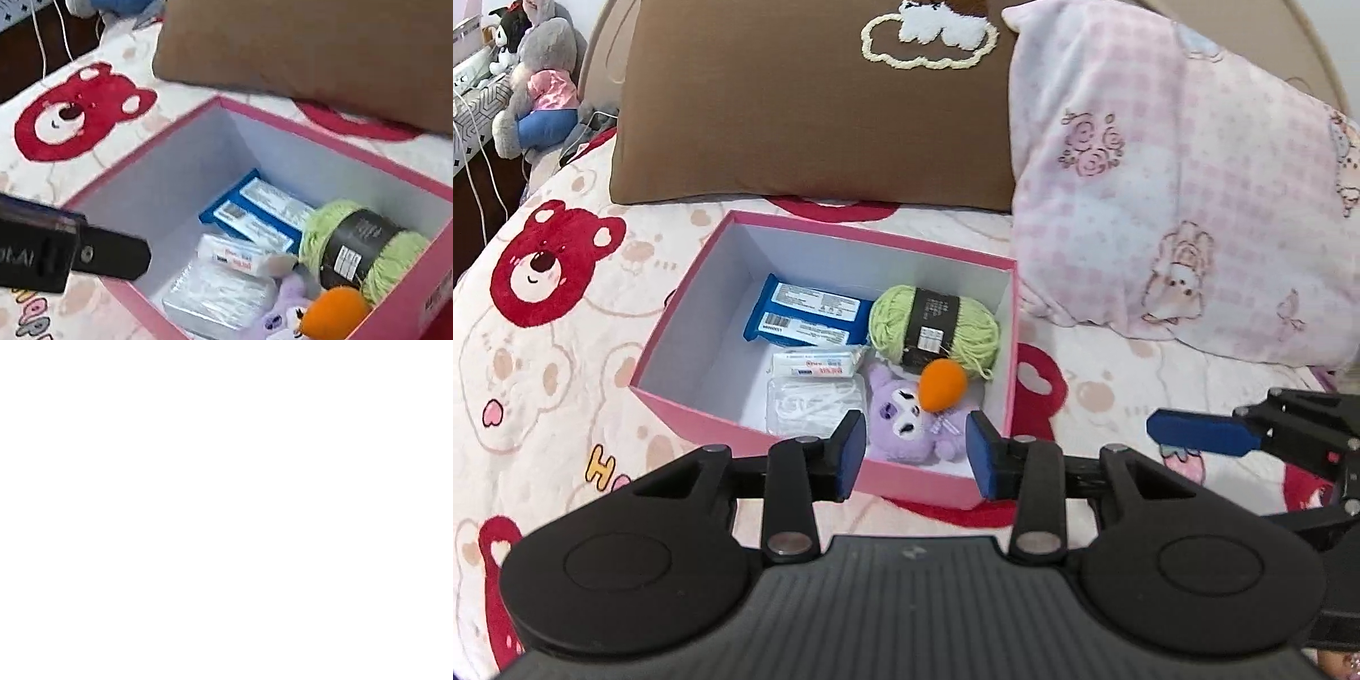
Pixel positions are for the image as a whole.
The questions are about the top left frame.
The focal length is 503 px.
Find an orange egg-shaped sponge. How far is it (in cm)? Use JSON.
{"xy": [331, 311], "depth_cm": 35.3}
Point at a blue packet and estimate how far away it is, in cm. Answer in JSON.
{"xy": [253, 213], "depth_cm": 49.0}
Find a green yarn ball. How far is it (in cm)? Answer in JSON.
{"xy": [362, 246], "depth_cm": 37.1}
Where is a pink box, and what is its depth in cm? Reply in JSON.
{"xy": [451, 253], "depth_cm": 34.4}
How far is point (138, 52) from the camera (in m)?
0.82
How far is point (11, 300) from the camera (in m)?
0.50
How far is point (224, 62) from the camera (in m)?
0.65
